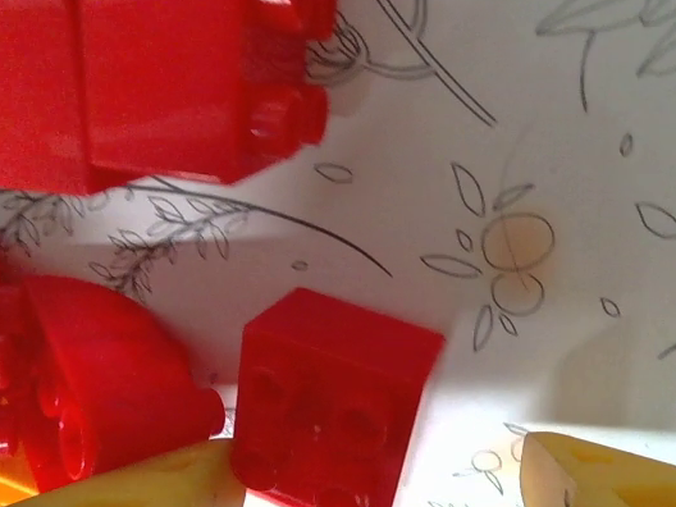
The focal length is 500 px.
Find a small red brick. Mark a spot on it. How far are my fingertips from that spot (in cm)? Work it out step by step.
Where the fingertips would meet: at (382, 457), depth: about 9.3 cm
Small red brick: at (334, 397), depth: about 8.2 cm
Forward = object depth - fingertip depth = 8.2 - 9.3 = -1.1 cm
Right of the fingertips: about -0.8 cm
Down from the fingertips: about -1.4 cm
Total distance = sqrt(forward^2 + right^2 + down^2) = sqrt((-1.1)^2 + (-0.8)^2 + (-1.4)^2) = 2.0 cm
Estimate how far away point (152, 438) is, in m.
0.086
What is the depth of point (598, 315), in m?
0.094
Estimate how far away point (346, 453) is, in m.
0.084
